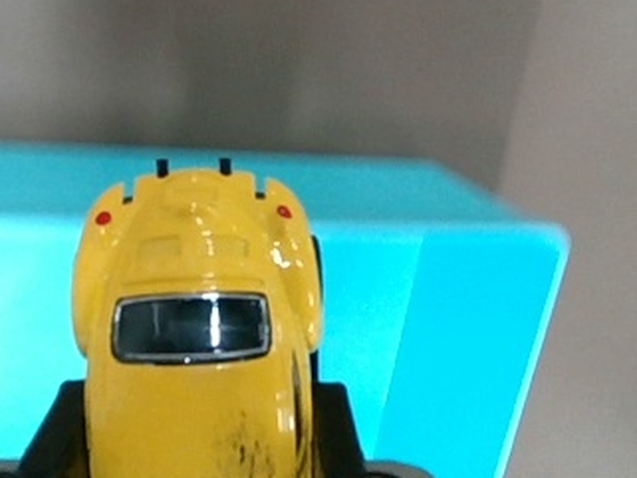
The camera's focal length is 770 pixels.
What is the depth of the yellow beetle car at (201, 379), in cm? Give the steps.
True span: about 3.9 cm
Endpoints: (86, 381), (315, 379)
Apparent span = sqrt((315 - 86)^2 + (381 - 379)^2) = 229 px
Distance = focal length * true span / apparent span = 770 * 3.9 / 229 = 13.1 cm
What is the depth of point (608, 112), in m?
0.436
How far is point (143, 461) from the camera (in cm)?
12.4
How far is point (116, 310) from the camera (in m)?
0.130
